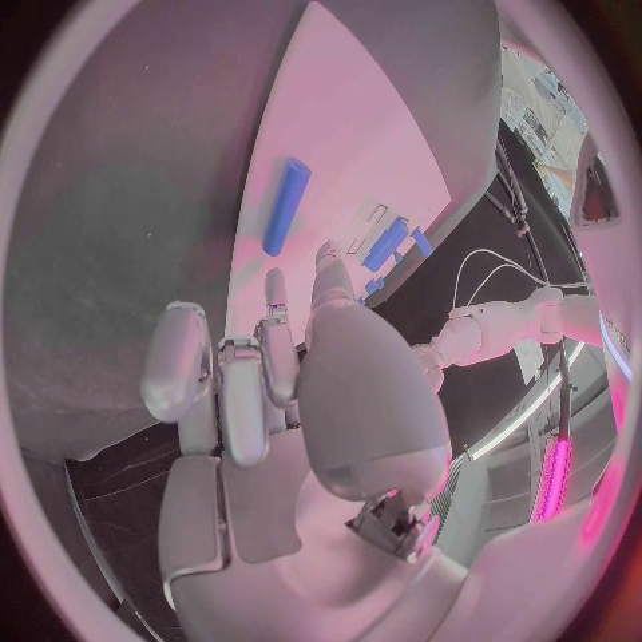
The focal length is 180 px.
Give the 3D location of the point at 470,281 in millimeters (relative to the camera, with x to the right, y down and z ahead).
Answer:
(641, -128, 572)

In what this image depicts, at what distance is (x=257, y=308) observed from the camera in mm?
180

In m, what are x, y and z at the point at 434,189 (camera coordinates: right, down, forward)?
(0.168, -0.148, 0.195)

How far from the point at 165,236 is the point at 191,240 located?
0.02 m

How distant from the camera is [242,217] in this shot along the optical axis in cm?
9.4

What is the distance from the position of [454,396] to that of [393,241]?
3.573 ft

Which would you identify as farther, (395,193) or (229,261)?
(395,193)

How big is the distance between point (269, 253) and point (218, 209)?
0.04 m

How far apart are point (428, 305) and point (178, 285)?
85.3cm

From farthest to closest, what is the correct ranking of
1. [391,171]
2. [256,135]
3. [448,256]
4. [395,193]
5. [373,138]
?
[448,256] → [395,193] → [391,171] → [373,138] → [256,135]

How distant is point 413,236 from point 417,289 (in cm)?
55.9

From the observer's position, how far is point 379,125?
87 millimetres

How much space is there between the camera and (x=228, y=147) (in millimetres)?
63

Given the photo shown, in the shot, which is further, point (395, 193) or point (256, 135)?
point (395, 193)

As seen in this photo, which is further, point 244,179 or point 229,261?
point 229,261

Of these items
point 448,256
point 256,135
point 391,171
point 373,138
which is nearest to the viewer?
point 256,135

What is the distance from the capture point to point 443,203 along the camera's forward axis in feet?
0.86

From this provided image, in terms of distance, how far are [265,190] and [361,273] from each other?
219 millimetres

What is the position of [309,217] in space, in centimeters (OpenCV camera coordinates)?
(-0.4, -6.1, 12.5)

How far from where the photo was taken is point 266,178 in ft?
0.27

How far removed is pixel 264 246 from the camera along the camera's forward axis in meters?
0.12

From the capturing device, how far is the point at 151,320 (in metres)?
0.10

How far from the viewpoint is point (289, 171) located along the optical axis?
8.2cm
